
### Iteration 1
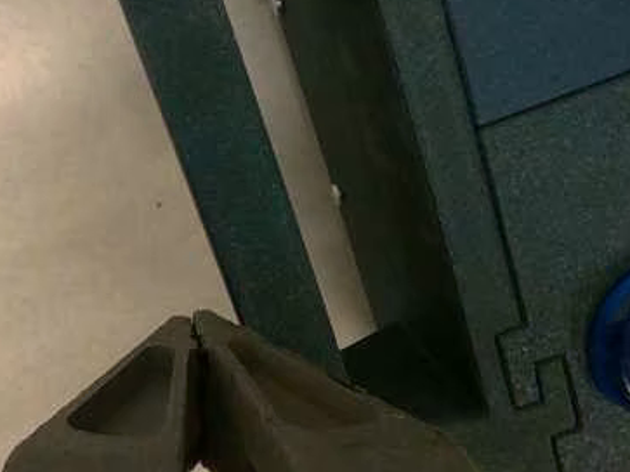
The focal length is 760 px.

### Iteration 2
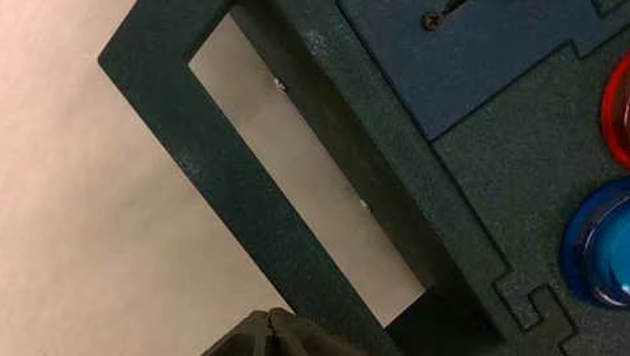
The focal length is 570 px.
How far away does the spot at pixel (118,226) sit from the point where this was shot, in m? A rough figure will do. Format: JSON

{"answer_m": 0.20}

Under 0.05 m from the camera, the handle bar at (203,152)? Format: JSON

{"answer": false}

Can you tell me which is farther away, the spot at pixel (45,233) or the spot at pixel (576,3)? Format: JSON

{"answer": "spot at pixel (45,233)"}

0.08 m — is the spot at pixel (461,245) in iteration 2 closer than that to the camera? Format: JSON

{"answer": false}

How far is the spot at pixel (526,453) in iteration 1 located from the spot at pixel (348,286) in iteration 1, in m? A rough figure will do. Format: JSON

{"answer_m": 0.08}

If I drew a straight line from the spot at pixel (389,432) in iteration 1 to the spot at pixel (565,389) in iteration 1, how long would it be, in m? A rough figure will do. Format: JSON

{"answer_m": 0.07}

